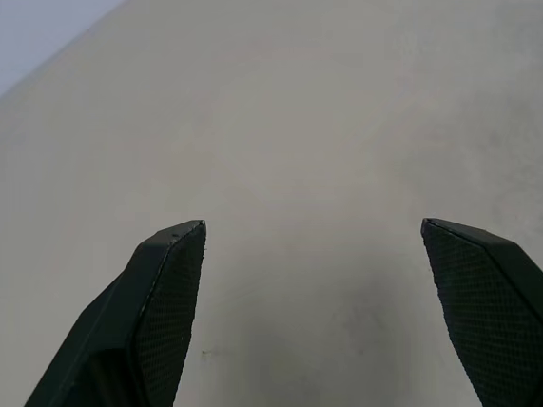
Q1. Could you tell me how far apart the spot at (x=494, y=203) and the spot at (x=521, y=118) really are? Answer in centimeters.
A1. Roughly 4.9 centimeters.

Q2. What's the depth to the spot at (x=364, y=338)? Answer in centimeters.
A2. 14.2 centimeters or so.

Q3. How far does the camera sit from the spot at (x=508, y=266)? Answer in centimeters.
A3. That's 7.0 centimeters.

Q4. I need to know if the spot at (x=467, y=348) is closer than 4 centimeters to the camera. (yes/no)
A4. No

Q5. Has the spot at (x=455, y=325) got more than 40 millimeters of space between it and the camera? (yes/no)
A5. Yes

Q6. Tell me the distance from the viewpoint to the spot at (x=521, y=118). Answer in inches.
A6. 6.9 inches, roughly.

